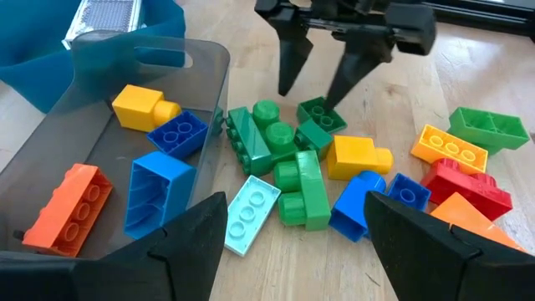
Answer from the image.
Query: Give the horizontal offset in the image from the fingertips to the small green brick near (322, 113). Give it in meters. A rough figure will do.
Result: Best guess: 0.04 m right.
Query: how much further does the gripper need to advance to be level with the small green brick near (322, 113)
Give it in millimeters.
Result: It's 184 mm.
